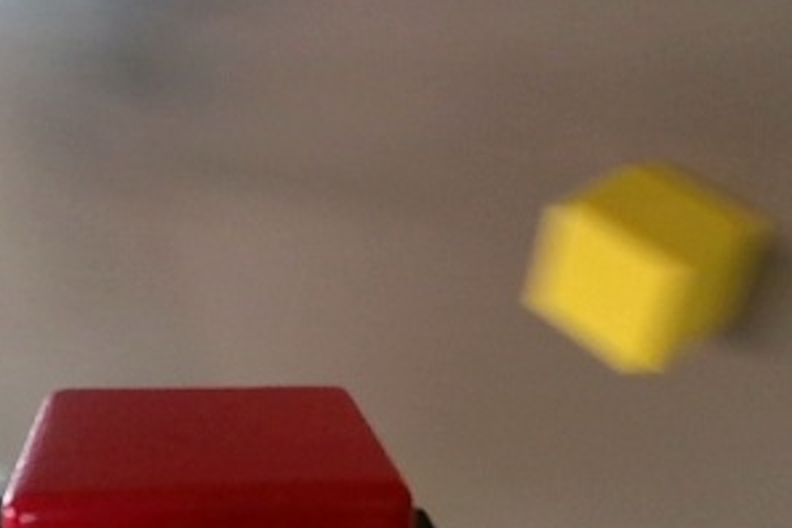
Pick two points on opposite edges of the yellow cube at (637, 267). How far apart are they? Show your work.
Real size ≈ 7.1 cm
Opposite edges: (594, 349), (687, 176)
Size in the image = √((687 - 594)² + (349 - 176)²) = 196 px
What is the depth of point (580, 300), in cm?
36.5
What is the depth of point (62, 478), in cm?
12.7
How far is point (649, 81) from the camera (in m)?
0.37
